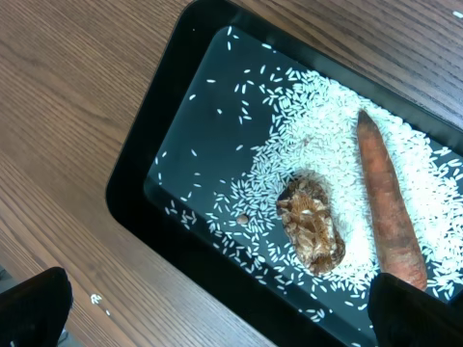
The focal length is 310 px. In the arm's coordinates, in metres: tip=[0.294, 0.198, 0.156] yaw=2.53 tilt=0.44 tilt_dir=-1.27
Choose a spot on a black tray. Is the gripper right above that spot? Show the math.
Black tray: pixel (207, 15)
Spot straight below the gripper: (288, 187)
Offset right in the picture: about -0.061 m
Offset up in the picture: about 0.118 m
Picture right, in the arm's axes = (cos(yaw), sin(yaw)) = (cos(2.53), sin(2.53)) = (-0.819, 0.574)
Picture up, in the arm's axes = (-sin(yaw), cos(yaw)) = (-0.574, -0.819)
Move = offset right * picture right + offset up * picture up = -0.061 * (-0.819, 0.574) + 0.118 * (-0.574, -0.819) = (-0.018, -0.132) m
Target = tip + move = (0.294, 0.198) + (-0.018, -0.132) = (0.276, 0.066) m
Distance to move = sqrt((-0.018)^2 + (-0.132)^2) = 0.133 m
Lined up (within 0.02 m)? 0.133 >= 0.02, so no
